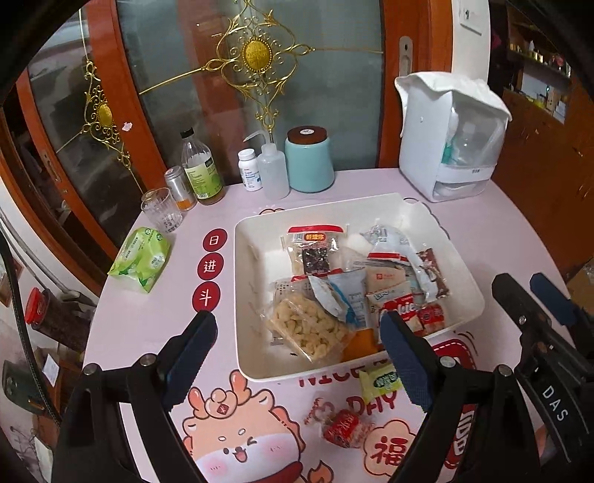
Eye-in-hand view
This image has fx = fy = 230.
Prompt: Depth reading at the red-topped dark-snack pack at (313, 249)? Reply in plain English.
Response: Around 33.1 centimetres.

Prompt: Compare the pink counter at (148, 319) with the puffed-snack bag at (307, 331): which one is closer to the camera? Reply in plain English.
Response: That's the puffed-snack bag.

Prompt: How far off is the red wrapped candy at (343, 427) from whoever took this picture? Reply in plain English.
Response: I'd estimate 19.5 centimetres.

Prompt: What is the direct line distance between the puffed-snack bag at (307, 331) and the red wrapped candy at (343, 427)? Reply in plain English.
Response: That's roughly 12.5 centimetres.

